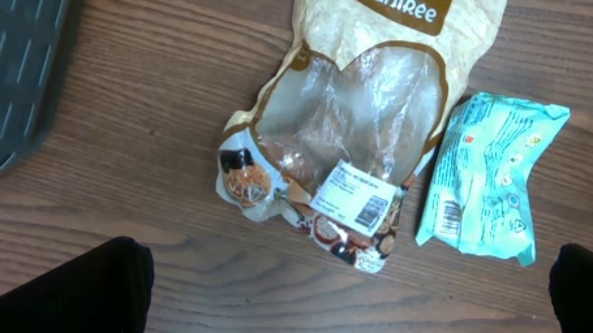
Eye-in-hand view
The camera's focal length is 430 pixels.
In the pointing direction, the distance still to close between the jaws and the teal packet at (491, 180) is 17.0cm.
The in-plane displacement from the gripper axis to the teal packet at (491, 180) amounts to 9.9cm to the right and 9.7cm down.
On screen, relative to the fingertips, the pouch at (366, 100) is higher.
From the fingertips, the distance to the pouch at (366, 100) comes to 19.0cm.
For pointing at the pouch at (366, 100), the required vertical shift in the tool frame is down.
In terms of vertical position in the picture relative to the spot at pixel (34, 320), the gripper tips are further up.
